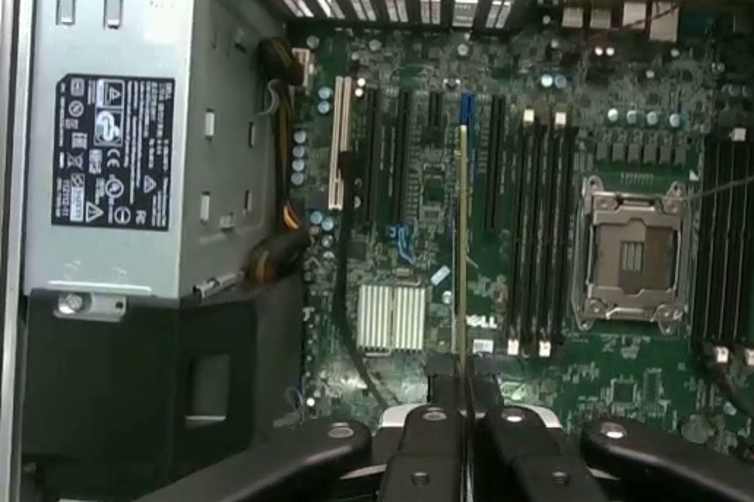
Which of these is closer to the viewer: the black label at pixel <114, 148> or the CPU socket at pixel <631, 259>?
The nearer one is the black label.
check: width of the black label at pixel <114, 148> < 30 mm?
No.
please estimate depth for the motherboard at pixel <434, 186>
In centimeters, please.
Maybe 38.5 cm.
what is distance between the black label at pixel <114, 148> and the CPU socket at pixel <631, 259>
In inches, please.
Around 12.1 in.
